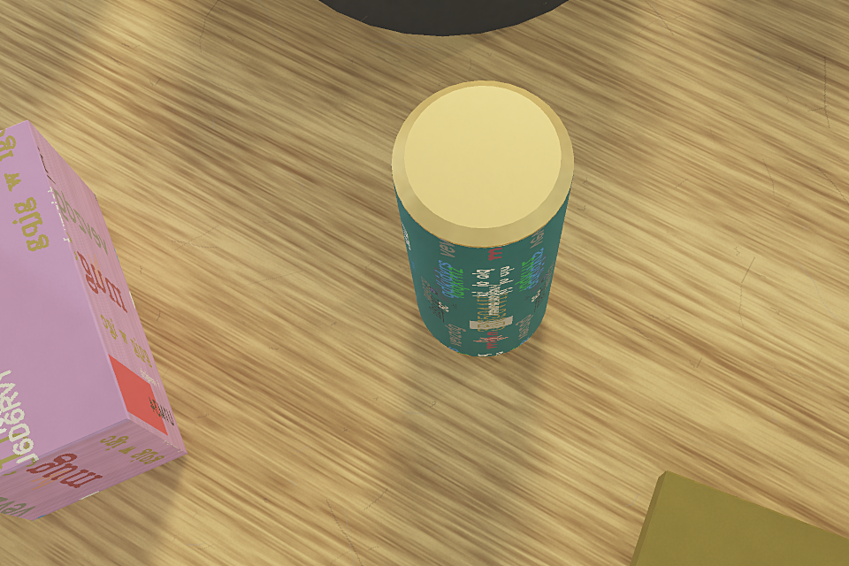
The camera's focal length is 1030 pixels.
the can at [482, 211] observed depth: 28.9 cm.
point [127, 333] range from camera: 39.2 cm.
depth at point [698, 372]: 40.7 cm.
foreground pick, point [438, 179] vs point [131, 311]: Point [438, 179].
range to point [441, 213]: 29.0 cm.
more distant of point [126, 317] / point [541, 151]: Point [126, 317].
